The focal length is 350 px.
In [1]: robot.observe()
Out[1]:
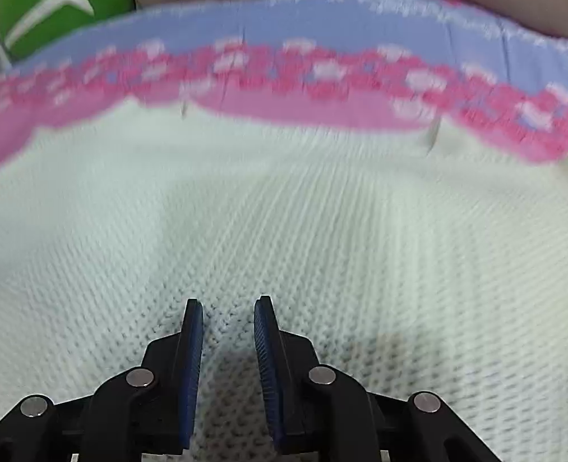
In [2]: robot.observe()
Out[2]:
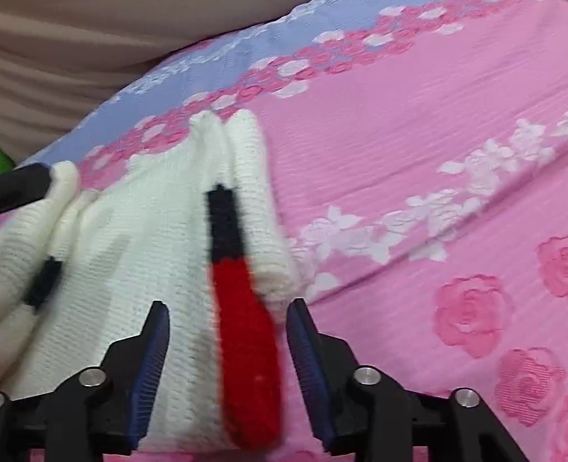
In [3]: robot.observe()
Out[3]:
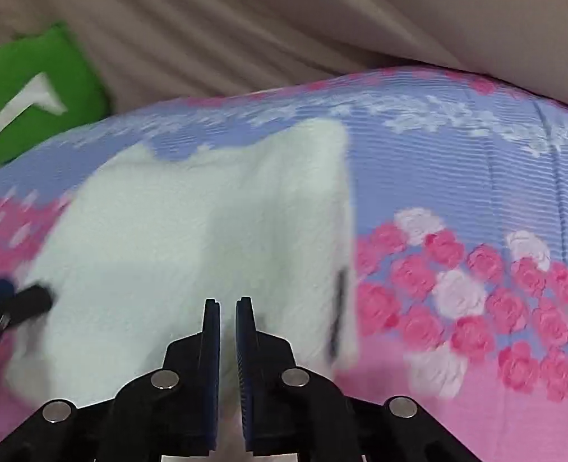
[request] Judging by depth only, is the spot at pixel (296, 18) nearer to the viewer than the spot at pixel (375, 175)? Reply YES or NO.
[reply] NO.
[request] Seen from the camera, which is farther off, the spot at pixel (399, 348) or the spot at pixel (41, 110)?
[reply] The spot at pixel (41, 110).
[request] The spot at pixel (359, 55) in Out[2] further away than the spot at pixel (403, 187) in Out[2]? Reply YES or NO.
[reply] YES.
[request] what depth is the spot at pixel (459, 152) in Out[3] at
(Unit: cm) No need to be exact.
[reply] 27 cm.
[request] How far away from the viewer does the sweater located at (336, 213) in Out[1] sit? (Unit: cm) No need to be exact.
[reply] 16 cm.
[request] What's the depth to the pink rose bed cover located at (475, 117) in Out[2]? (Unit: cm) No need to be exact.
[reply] 22 cm.
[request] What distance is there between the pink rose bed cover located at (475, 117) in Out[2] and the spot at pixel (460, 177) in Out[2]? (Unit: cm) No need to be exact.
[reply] 6 cm.
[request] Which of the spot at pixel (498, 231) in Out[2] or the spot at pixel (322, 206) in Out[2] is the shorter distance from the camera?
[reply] The spot at pixel (498, 231) in Out[2].
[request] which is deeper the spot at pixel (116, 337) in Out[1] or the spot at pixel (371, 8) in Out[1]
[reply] The spot at pixel (371, 8) in Out[1].
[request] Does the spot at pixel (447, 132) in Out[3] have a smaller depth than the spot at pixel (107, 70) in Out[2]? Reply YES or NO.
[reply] YES.
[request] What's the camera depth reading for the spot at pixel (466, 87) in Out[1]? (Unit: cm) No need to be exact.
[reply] 27 cm.
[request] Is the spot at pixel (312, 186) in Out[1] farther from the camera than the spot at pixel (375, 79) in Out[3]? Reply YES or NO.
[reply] NO.
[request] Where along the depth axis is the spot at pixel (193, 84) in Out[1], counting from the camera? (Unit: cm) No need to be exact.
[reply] 32 cm.
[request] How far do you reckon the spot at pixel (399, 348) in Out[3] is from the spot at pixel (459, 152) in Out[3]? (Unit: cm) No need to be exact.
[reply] 18 cm.
